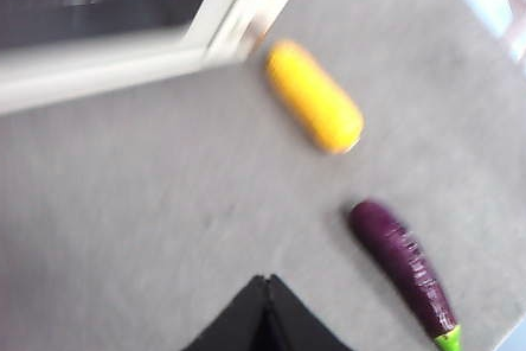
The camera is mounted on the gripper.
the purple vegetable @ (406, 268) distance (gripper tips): 41.3 centimetres
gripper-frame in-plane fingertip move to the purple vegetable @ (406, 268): 13.4 centimetres right and 18.2 centimetres down
